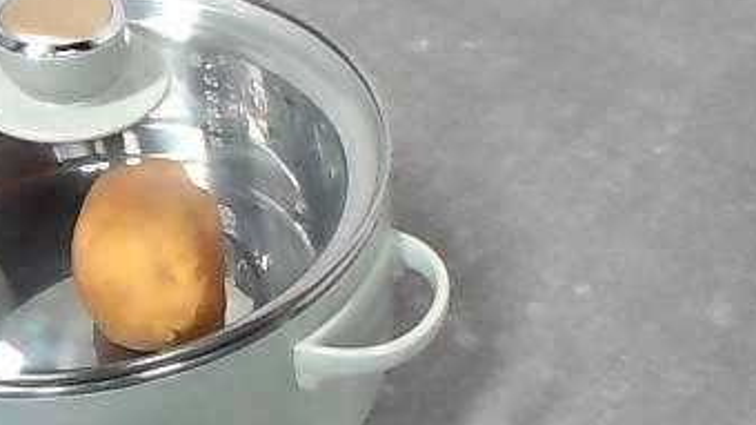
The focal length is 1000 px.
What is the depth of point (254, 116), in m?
0.46
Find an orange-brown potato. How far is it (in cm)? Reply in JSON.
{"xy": [147, 252], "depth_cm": 39.5}
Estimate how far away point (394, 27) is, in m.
0.70
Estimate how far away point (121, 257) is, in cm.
39.5
